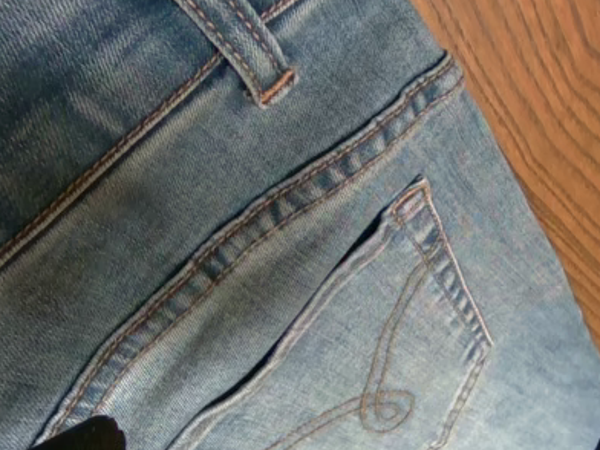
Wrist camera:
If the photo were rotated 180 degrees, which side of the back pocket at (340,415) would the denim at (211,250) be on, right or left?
right
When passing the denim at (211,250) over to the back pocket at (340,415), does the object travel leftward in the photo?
no
